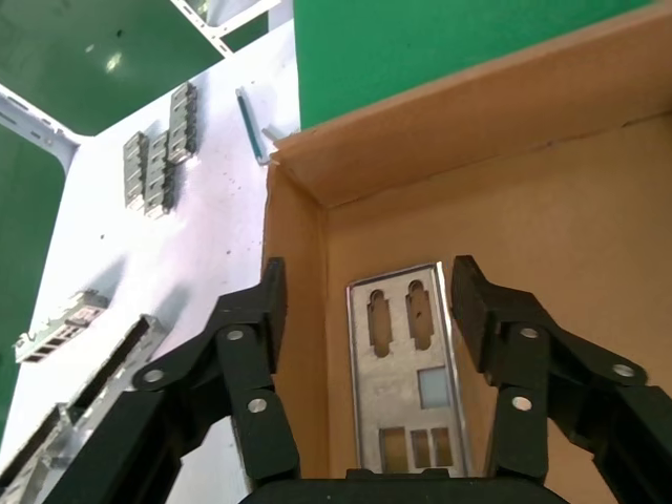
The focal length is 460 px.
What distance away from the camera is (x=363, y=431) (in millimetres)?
197

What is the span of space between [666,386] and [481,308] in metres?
0.080

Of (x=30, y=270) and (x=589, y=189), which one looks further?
(x=30, y=270)

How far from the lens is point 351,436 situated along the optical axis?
20.4 centimetres

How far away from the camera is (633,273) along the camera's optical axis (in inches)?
6.79

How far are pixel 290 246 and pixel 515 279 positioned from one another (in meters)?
0.102

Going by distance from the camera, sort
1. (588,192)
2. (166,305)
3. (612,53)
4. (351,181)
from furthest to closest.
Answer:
(166,305) > (351,181) > (588,192) > (612,53)

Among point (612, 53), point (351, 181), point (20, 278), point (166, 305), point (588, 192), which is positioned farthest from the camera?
point (20, 278)

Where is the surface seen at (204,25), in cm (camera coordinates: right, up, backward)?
(-38.2, 65.7, -132.8)

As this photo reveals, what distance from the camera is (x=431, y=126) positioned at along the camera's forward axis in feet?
0.649

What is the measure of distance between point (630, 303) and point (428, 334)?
0.078 metres

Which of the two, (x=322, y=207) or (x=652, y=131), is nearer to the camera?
(x=652, y=131)

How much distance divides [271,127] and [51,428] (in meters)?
0.391

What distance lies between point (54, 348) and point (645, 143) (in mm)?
603

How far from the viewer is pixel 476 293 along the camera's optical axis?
0.140m

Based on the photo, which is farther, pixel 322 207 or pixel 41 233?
pixel 41 233

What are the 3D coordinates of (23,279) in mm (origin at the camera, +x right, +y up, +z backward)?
(-1309, -117, -1904)

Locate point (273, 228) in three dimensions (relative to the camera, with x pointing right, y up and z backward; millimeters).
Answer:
(-29, 11, -211)

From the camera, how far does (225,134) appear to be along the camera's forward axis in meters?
0.536

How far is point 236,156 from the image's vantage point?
51.1 cm

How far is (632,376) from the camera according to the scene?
3.96 inches

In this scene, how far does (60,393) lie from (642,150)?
1.902ft

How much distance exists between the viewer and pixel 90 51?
2.438 meters
